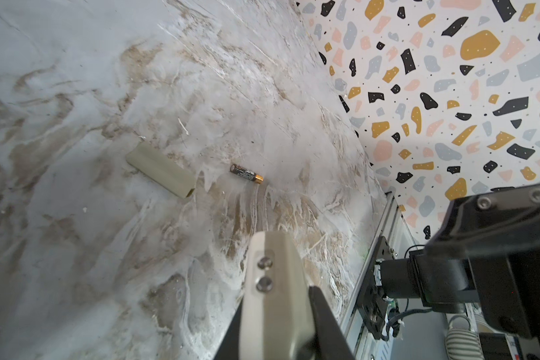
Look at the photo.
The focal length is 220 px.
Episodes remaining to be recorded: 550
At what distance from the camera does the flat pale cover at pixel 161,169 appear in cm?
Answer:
19.9cm
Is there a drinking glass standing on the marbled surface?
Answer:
No, there is not.
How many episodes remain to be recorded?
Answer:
There are 550 episodes remaining to be recorded.
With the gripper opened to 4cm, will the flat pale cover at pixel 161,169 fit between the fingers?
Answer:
yes
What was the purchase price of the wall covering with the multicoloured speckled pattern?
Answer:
The price of the wall covering cannot be determined from the photo.
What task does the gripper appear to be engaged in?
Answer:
The gripper appears to be handling a battery and a flat pale cover on a marbled surface.
